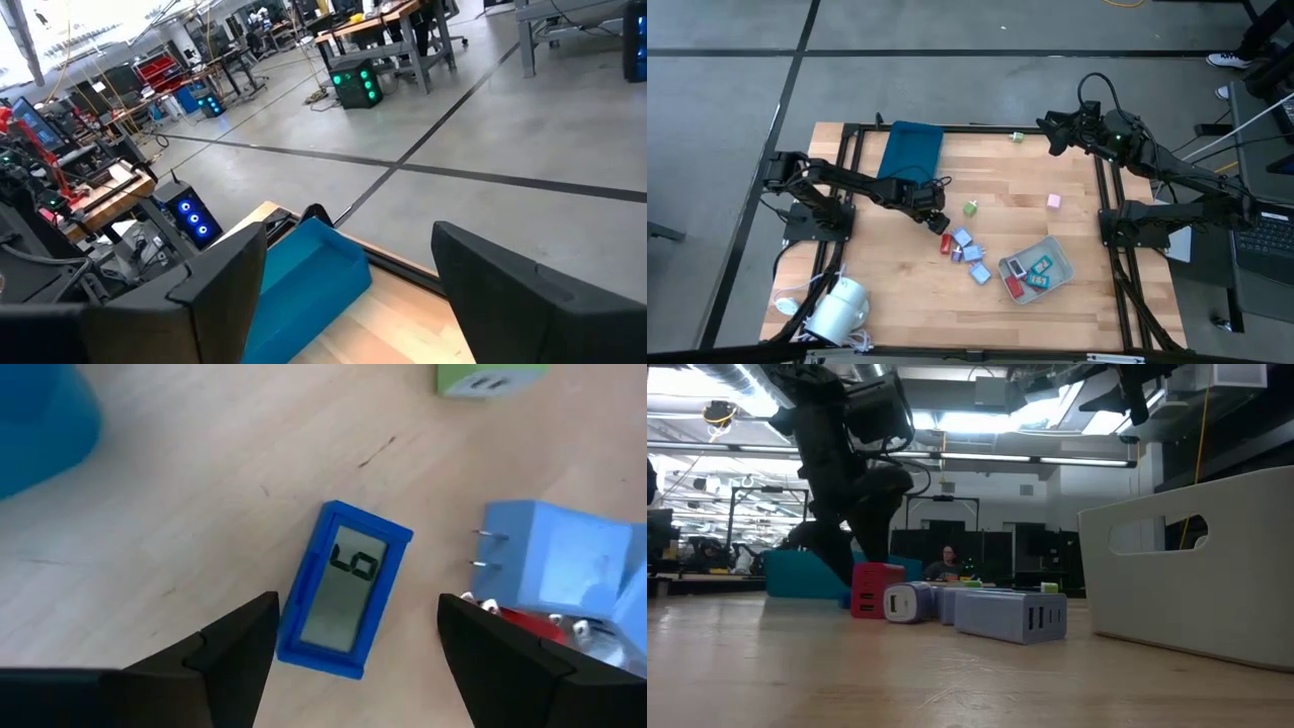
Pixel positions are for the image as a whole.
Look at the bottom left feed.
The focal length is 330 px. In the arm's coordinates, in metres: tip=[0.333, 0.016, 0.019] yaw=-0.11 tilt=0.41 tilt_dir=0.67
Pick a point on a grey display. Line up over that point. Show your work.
Grey display: pixel (344, 587)
Where the gripper would land: (337, 595)
Gap right in the image: about 0.003 m
Gap up in the image: about 0.003 m
Image right, in the arm's axes = (cos(yaw), sin(yaw)) = (cos(-0.11), sin(-0.11)) = (0.994, -0.110)
Image up, in the arm's axes = (-sin(yaw), cos(yaw)) = (0.110, 0.994)
Move = gap right * image right + gap up * image up = 0.003 * (0.994, -0.110) + 0.003 * (0.110, 0.994) = (0.003, 0.003) m
Goal = tip + move = (0.333, 0.016) + (0.003, 0.003) = (0.336, 0.019) m
Length of the move = sqrt(0.003^2 + 0.003^2) = 0.004 m
Already lined up (within 0.02 m)? 0.004 < 0.02, so yes
